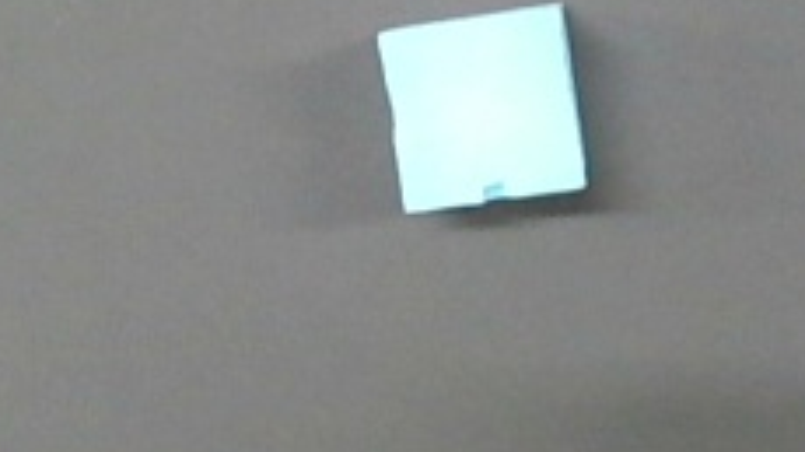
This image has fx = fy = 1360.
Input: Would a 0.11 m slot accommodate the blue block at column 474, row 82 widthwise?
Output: yes
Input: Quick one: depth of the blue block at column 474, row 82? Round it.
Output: 44 cm
